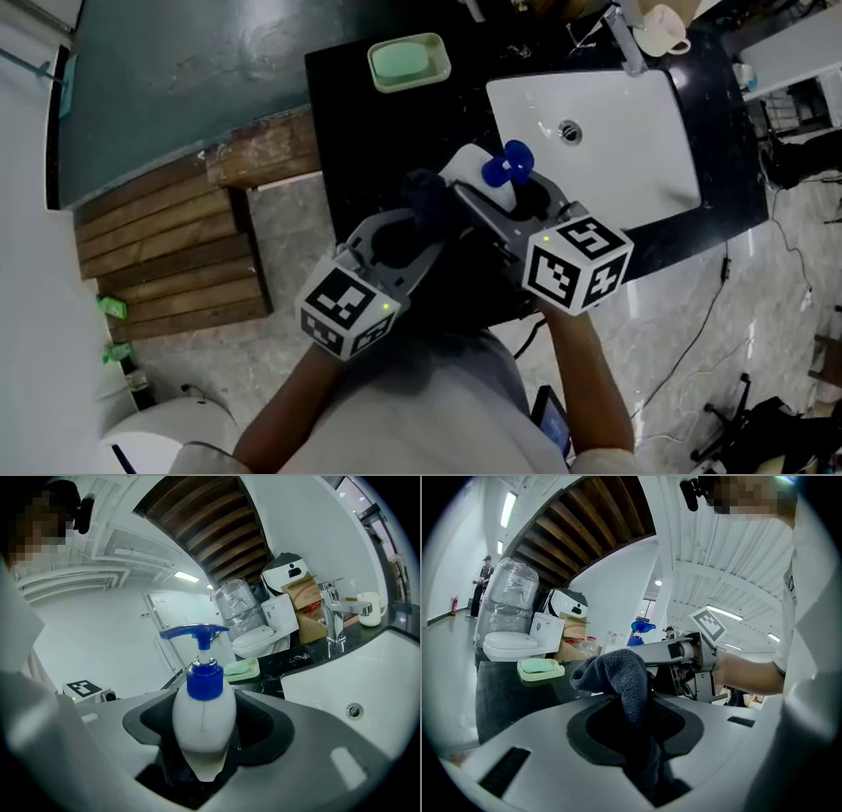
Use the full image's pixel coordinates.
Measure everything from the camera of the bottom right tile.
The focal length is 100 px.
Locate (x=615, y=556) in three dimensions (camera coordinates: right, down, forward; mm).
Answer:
(-277, -1552, 1420)

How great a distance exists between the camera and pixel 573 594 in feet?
3.57

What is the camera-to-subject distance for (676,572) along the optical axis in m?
1.85

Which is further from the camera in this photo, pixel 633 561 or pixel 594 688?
pixel 633 561

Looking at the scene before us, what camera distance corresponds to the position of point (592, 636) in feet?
4.58

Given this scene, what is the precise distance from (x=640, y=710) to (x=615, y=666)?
4.8cm

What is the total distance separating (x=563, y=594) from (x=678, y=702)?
4.676 ft

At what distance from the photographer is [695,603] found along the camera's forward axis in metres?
2.92

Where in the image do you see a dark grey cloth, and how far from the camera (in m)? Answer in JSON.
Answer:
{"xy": [620, 680], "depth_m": 0.087}

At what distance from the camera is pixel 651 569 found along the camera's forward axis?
1.25 meters

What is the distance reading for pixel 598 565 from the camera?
59.83 inches

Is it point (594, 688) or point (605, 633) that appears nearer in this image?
point (594, 688)

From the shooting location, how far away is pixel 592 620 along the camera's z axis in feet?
4.66

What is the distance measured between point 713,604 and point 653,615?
2220 mm

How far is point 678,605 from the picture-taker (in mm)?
3379

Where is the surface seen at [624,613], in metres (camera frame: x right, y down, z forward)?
(-0.094, -0.408, 1.279)

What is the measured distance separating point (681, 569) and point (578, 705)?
242.7 centimetres

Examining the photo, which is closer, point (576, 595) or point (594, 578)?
point (576, 595)
